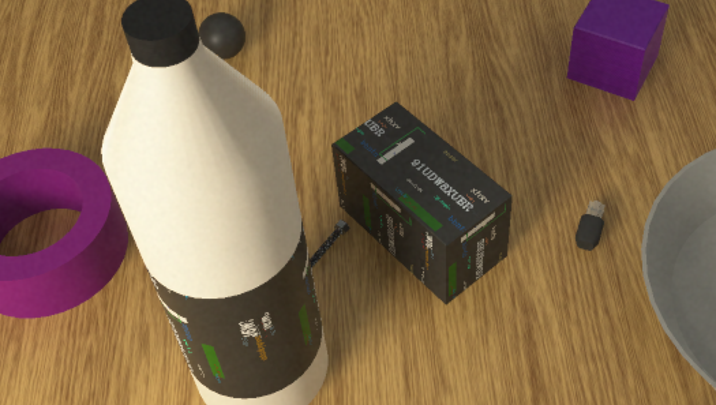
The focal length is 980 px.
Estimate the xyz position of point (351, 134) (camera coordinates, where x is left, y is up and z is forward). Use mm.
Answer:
(5, 48, 691)

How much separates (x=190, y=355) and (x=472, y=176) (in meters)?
0.217

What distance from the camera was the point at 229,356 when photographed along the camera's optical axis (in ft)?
1.866

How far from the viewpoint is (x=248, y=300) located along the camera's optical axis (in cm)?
52.8

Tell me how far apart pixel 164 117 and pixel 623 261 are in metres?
0.386

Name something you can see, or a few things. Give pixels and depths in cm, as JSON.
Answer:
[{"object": "cube", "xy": [617, 41], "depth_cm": 75.1}, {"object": "bottle", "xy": [216, 217], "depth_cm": 46.7}, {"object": "box", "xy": [423, 201], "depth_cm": 65.1}]

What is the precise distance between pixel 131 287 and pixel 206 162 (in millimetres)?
291

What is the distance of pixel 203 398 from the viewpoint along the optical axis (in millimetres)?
648

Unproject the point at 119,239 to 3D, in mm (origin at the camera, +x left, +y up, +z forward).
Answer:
(170, -26, 719)

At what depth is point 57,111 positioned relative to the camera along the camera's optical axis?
826mm

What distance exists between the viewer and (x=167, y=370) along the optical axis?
673 mm

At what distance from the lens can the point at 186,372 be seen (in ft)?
2.199

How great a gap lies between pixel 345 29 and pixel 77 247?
0.315 meters

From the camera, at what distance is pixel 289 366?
1.965ft

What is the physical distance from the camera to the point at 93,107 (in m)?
0.826
